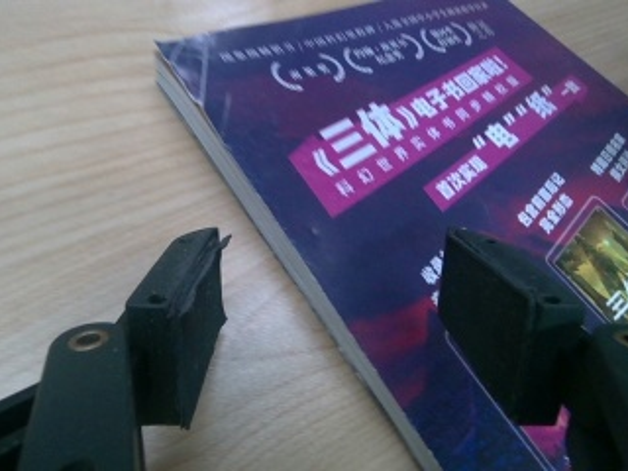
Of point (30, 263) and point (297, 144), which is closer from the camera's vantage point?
point (30, 263)

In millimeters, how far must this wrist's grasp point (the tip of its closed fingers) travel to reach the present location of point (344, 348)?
23

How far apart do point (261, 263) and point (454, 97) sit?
0.105m

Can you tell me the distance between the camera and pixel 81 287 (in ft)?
0.357

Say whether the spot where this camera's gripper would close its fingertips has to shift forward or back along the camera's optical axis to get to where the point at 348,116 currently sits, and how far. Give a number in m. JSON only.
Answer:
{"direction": "forward", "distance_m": 0.035}

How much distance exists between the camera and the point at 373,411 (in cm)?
11.3

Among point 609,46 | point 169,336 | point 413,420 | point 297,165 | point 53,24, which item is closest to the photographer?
point 169,336

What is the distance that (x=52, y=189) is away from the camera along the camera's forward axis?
0.120 m

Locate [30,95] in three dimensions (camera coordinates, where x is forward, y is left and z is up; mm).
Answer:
(135, 95, 47)

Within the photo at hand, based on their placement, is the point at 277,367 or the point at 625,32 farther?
the point at 625,32

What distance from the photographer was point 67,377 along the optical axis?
54mm

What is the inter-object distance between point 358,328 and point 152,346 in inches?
2.28

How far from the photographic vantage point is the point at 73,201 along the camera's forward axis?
0.395 ft

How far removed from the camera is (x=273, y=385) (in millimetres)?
109

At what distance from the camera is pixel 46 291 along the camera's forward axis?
0.348 ft

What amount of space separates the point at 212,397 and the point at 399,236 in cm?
6.9

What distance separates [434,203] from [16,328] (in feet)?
0.406

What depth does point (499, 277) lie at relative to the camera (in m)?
0.076

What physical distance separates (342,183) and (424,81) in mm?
69

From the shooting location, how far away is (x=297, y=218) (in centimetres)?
12.1

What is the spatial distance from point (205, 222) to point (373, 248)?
5.1cm

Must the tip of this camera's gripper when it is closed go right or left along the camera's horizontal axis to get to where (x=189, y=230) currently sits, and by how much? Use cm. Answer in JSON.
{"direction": "left", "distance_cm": 3.9}

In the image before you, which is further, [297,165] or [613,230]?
[613,230]

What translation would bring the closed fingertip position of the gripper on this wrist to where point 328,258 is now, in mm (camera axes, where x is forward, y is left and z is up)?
(4, -2, 1)

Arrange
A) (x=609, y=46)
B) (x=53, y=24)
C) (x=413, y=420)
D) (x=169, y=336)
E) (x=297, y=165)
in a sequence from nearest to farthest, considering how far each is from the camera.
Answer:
(x=169, y=336), (x=413, y=420), (x=297, y=165), (x=53, y=24), (x=609, y=46)

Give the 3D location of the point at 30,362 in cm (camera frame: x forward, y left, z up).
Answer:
(9.7, 6.8, -3.0)

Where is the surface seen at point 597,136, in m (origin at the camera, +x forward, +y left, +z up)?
(0.181, -0.115, 0.041)
